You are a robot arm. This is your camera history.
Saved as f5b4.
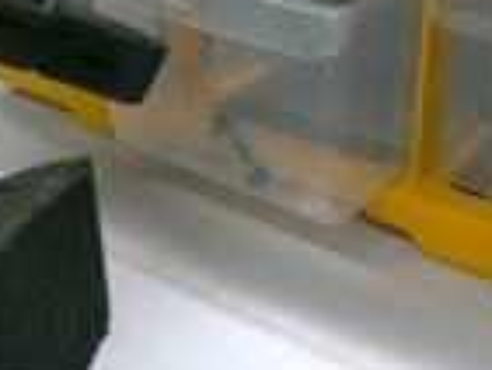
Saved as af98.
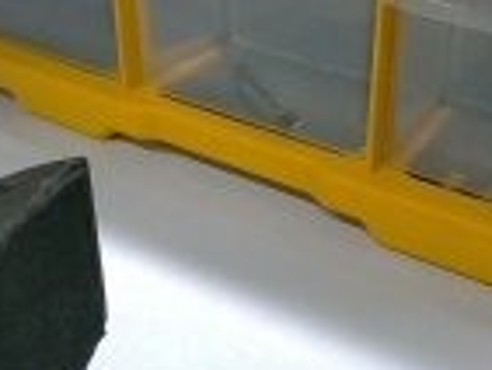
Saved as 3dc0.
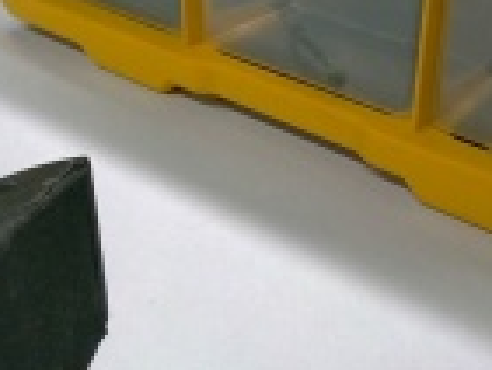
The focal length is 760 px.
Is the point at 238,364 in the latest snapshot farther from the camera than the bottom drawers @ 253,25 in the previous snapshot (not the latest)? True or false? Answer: False
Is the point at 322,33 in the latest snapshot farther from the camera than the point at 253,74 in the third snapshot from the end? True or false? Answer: True
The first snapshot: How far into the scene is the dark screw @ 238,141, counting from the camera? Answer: 0.278 meters
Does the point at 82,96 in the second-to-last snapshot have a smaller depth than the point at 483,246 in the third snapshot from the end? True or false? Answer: False
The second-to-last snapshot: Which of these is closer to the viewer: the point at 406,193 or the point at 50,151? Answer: The point at 406,193
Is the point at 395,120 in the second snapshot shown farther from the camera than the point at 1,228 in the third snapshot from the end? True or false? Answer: True
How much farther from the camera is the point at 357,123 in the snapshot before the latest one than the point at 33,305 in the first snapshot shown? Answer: 0.198 meters
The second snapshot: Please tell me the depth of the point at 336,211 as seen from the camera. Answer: 0.300 meters
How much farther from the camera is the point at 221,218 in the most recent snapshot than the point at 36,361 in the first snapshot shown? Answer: 0.199 meters
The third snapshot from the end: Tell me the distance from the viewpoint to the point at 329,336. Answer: 0.254 meters
